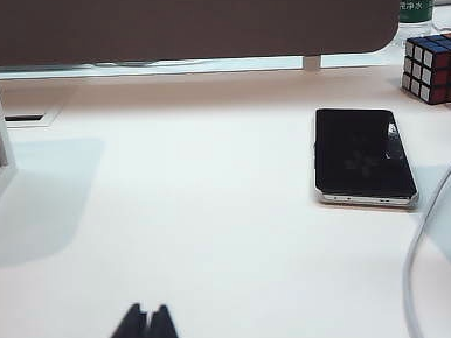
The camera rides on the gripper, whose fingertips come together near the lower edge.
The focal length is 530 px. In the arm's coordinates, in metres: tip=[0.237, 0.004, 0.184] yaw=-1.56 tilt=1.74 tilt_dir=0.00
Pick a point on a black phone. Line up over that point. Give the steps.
Black phone: pixel (362, 155)
Where the gripper would land: below the picture
Gap right in the picture: about 0.135 m
Gap up in the picture: about 0.345 m
Picture right, in the arm's axes = (cos(yaw), sin(yaw)) = (cos(-1.56), sin(-1.56)) = (0.011, -1.000)
Picture up, in the arm's axes = (-sin(yaw), cos(yaw)) = (1.000, 0.011)
Move = gap right * picture right + gap up * picture up = 0.135 * (0.011, -1.000) + 0.345 * (1.000, 0.011) = (0.346, -0.131) m
Goal = tip + move = (0.237, 0.004) + (0.346, -0.131) = (0.583, -0.127) m
Length of the move = sqrt(0.346^2 + (-0.131)^2) = 0.370 m
Already lined up (within 0.02 m)? 0.370 >= 0.02, so no
